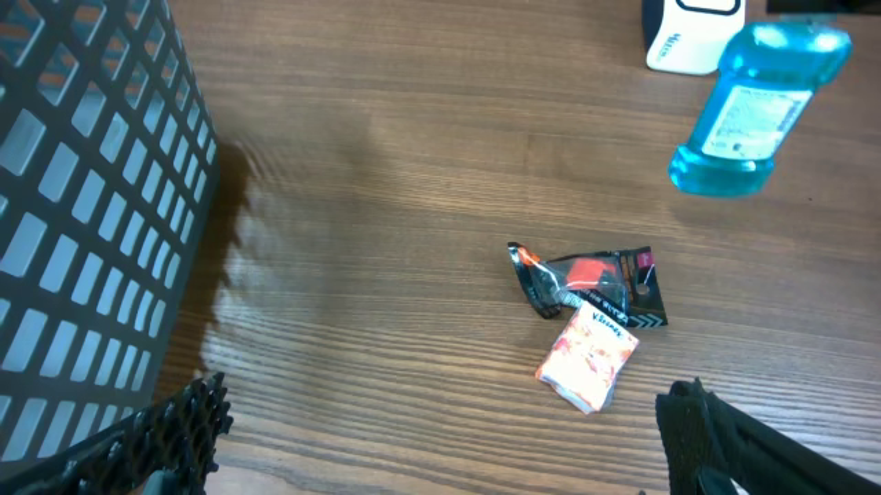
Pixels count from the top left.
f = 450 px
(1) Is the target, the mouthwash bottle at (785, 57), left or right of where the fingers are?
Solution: Right.
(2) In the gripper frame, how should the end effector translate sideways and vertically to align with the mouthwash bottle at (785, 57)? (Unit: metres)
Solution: Right 0.226m / up 0.058m.
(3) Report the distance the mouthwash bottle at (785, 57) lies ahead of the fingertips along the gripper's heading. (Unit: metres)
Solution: Approximately 0.246m.
